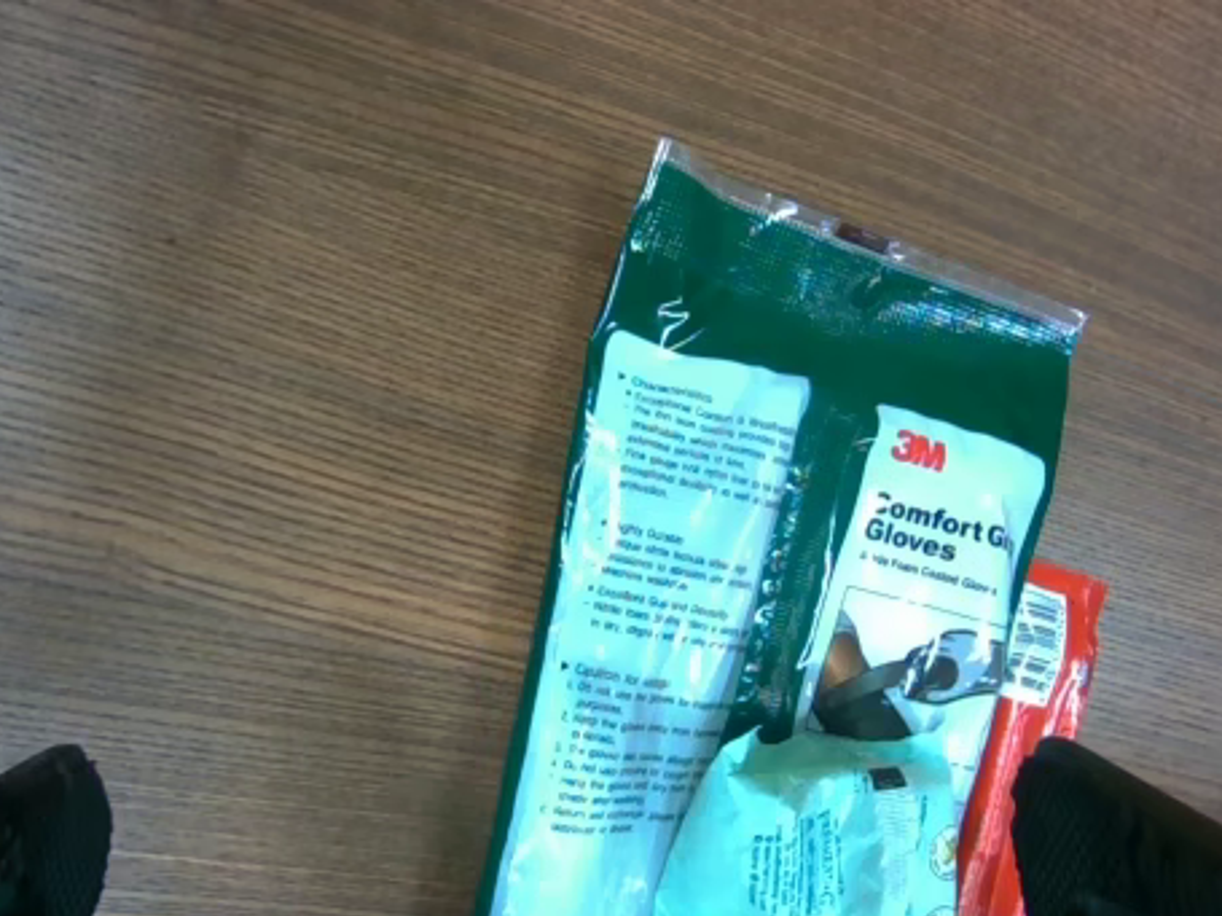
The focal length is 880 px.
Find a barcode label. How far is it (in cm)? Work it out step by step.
Position in the image: (1040, 616)
Edge pixels: (1028, 701), (1046, 592)
Span in pixels = sqrt((1046 - 1028)^2 + (701 - 592)^2) = 110 px
True span: about 3.0 cm
Depth = focal length * true span / span in pixels = 880 * 3.0 / 110 = 24.0 cm
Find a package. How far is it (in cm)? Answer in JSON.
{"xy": [825, 390], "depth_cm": 21.3}
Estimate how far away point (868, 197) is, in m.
0.23
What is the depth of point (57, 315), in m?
0.18
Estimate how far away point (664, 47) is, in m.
0.21
